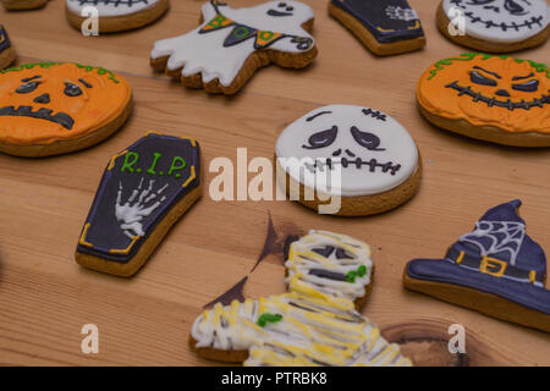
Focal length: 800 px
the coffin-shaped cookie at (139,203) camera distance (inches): 13.2
